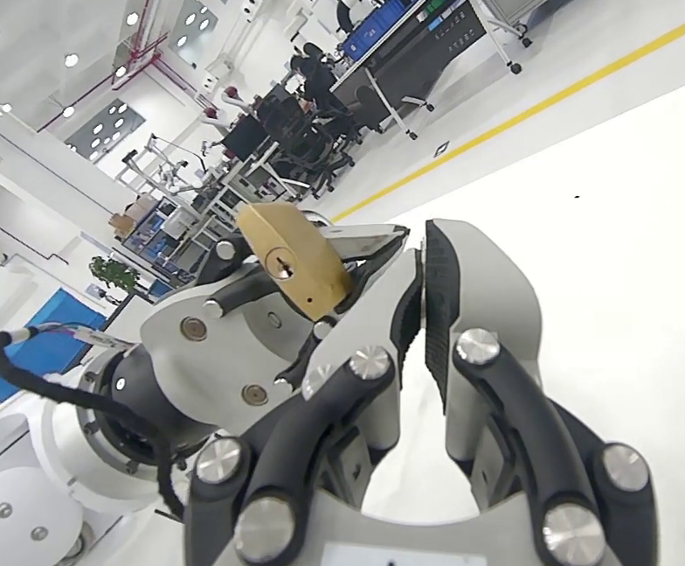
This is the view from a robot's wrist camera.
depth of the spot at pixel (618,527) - 6.4 centimeters.
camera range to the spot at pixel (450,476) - 28.5 centimeters.
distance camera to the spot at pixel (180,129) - 666.2 centimeters.
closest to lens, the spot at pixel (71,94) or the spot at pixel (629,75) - The spot at pixel (629,75).
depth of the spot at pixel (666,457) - 18.3 centimeters.
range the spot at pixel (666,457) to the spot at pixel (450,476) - 13.8 centimeters.
